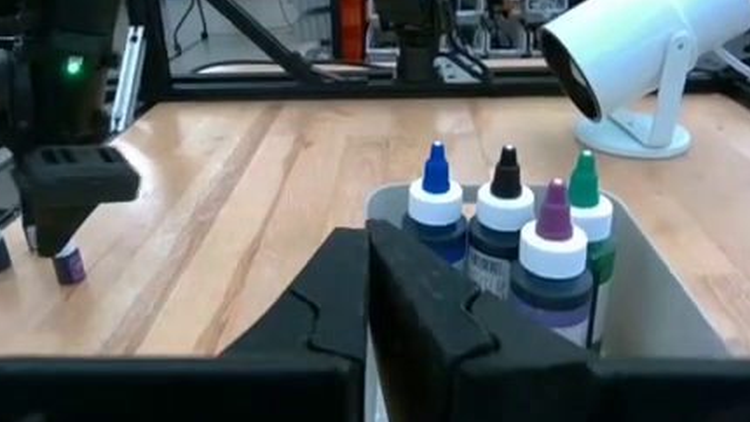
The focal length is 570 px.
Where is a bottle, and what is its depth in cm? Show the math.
Pixel: (553, 281)
Endpoints: (520, 258), (587, 265)
Size in the image = √((587 - 520)² + (265 - 258)²) = 67 px
Actual size ≈ 2.7 cm
Depth = focal length × actual size / size in the image = 570 × 2.7 / 67 = 23.0 cm
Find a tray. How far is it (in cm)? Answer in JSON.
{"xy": [658, 325], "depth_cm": 25.2}
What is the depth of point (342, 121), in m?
0.681
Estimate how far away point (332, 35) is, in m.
2.706
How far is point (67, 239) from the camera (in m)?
0.375
